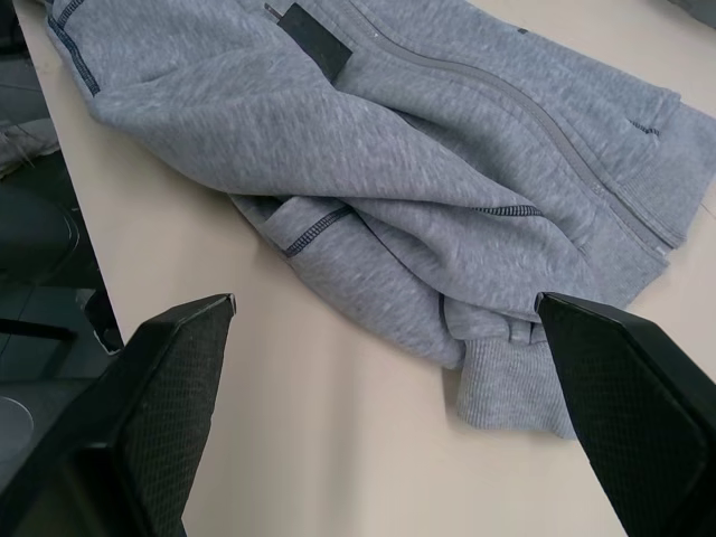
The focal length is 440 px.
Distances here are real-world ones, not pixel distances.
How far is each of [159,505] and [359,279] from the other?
0.149 meters

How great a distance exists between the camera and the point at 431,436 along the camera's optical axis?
214mm

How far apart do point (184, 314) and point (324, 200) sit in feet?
0.433

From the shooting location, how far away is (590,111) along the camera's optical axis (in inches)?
9.58

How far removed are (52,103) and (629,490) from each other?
1.063 feet

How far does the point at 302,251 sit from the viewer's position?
0.204 meters

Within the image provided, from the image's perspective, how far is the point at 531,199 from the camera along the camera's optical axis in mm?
226

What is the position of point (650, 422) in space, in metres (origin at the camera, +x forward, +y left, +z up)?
(0.063, -0.043, -0.023)

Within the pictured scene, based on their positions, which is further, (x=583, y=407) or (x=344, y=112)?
(x=344, y=112)

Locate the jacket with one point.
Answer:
(392, 145)

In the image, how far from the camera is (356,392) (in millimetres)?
218

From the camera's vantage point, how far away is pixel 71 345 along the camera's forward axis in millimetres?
861

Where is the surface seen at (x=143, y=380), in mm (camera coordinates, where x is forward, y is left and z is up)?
(61, 29, -16)

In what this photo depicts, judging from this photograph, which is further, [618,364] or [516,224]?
[516,224]

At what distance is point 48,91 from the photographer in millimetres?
266

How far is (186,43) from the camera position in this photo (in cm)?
21.7

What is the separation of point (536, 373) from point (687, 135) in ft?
0.612

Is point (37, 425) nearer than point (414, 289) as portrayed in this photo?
No

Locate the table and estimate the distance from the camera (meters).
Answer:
(323, 448), 0.207 meters
